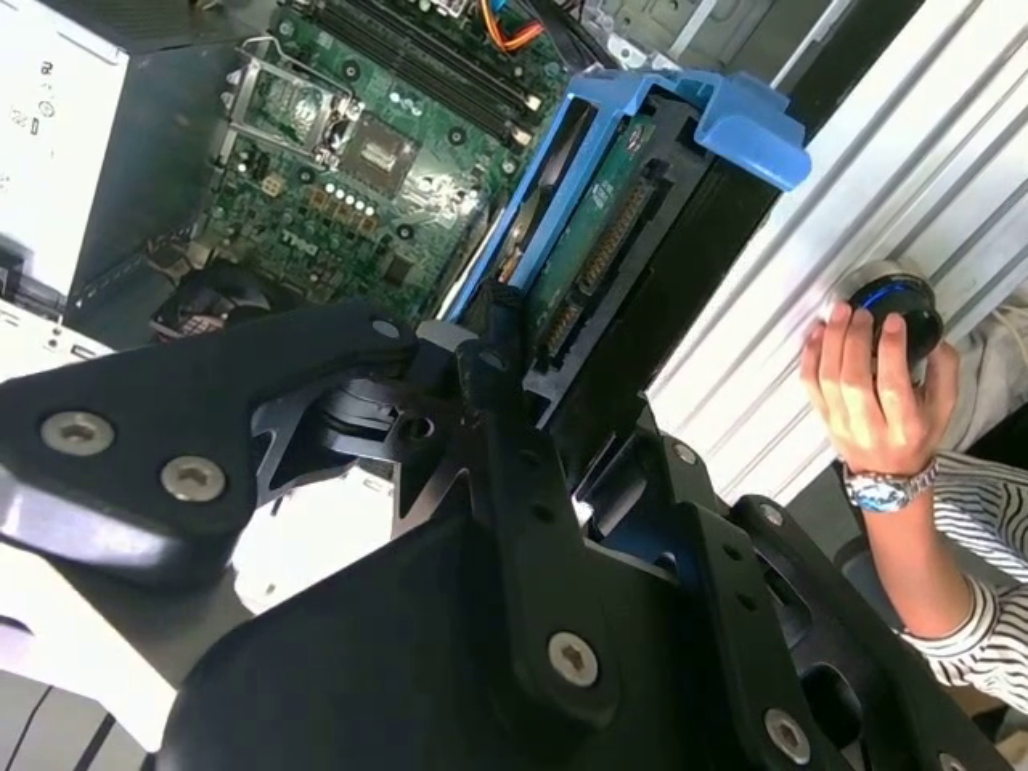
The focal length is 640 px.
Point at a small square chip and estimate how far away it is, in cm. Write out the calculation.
Pixel: (379, 156)
Endpoints: (351, 139), (407, 171)
Size in the image = sqrt((407 - 351)^2 + (171 - 139)^2) = 64 px
Real size ≈ 4.0 cm
Depth = focal length * real size / size in the image = 640 * 4.0 / 64 = 40.0 cm
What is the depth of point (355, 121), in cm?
40.6
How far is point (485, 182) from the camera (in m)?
0.42
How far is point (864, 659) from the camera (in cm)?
9.1
